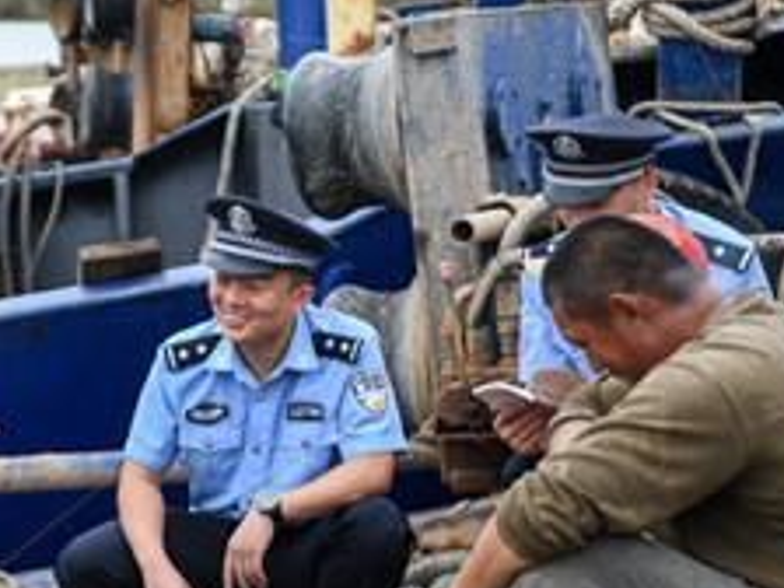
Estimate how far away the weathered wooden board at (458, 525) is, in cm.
673.8
